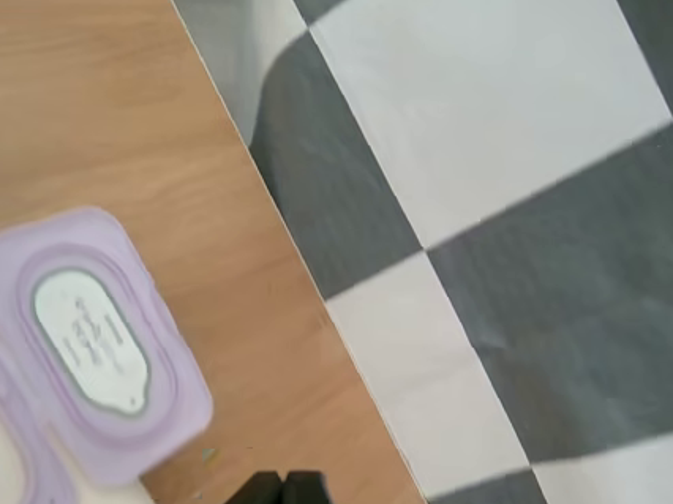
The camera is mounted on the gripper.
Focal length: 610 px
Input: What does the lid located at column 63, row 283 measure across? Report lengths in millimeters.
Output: 66 mm.
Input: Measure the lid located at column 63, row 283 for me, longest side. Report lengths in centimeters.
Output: 10.9 cm.
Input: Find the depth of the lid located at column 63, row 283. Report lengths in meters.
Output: 0.247 m.
